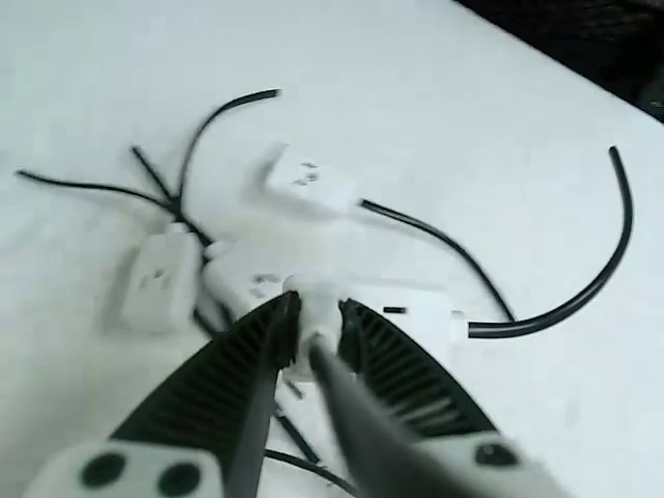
**Question:** distance camera pixel 423,85
Use millimeters. Use a full sentence.
**Answer:** Pixel 423,85 is at a depth of 352 mm.

**Question:** Which sits in front relative to the camera, pixel 408,402 or pixel 292,122? Use a full sentence.
**Answer:** Of pixel 408,402 and pixel 292,122, the shallower in depth is pixel 408,402.

**Question:** Estimate the camera's range to pixel 642,275. Use millimeters. Use a full sentence.
**Answer:** Along the camera's viewing axis, pixel 642,275 is 313 mm out.

